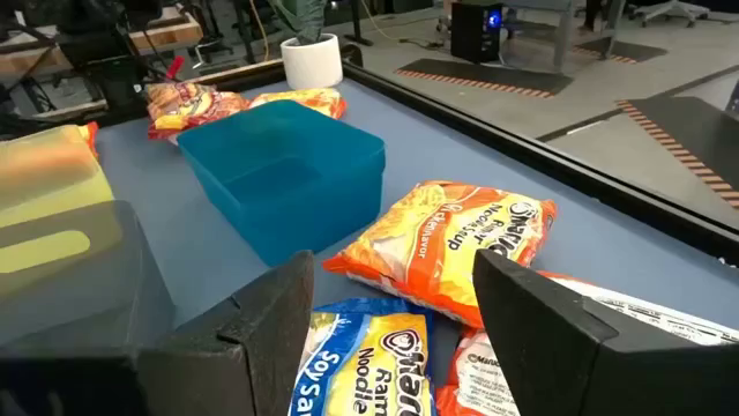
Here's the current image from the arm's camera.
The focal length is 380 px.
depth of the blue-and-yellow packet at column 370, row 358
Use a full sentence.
Seen from the camera, the blue-and-yellow packet at column 370, row 358 lies at a depth of 19.9 centimeters.

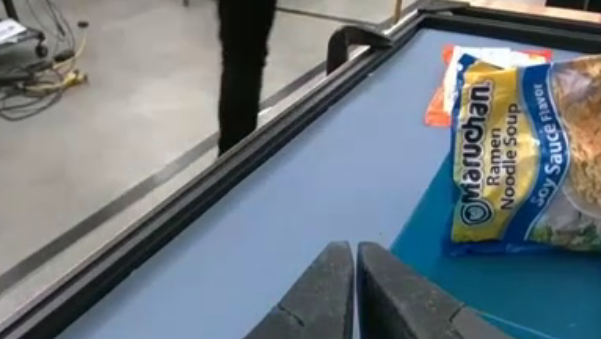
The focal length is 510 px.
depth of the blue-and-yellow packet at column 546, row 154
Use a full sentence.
Seen from the camera, the blue-and-yellow packet at column 546, row 154 lies at a depth of 31.9 centimeters.

